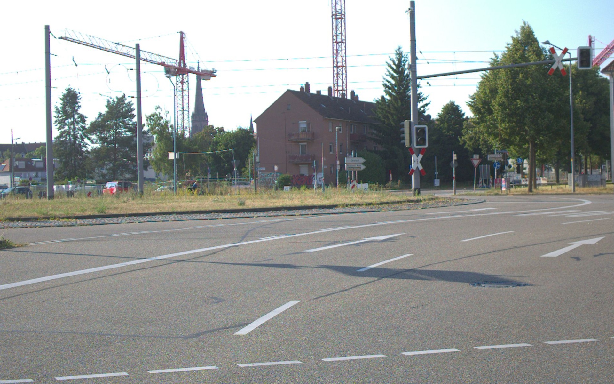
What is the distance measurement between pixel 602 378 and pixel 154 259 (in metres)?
11.8

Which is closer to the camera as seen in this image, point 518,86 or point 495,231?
point 495,231

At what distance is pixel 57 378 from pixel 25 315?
3.77m

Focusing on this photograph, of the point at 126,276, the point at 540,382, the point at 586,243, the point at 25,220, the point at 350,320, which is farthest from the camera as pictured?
the point at 25,220

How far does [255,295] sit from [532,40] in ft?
227

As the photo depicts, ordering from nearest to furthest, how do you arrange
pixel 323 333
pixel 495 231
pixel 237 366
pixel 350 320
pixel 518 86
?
pixel 237 366 → pixel 323 333 → pixel 350 320 → pixel 495 231 → pixel 518 86

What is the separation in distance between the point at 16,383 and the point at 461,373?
332 centimetres

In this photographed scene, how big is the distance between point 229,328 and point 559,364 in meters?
3.39

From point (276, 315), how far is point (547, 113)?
67.3 meters

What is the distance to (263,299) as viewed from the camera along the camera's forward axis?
13052mm

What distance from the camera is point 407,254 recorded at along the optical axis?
1928cm

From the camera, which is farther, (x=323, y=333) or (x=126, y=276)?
(x=126, y=276)

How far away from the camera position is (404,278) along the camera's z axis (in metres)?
15.4

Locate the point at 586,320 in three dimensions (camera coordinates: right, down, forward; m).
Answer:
(2.84, 1.33, 11.06)

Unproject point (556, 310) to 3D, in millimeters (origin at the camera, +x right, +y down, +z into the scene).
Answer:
(2741, 1324, 11936)

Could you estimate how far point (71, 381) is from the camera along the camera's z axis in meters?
7.99

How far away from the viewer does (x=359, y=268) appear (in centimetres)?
1702

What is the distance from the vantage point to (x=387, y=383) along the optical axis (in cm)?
794

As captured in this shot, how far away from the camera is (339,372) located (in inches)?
331

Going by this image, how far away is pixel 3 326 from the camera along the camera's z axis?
1087 cm

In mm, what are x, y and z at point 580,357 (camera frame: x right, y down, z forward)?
(2276, 1388, 9037)

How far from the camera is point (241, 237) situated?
935 inches

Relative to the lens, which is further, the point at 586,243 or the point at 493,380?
the point at 586,243
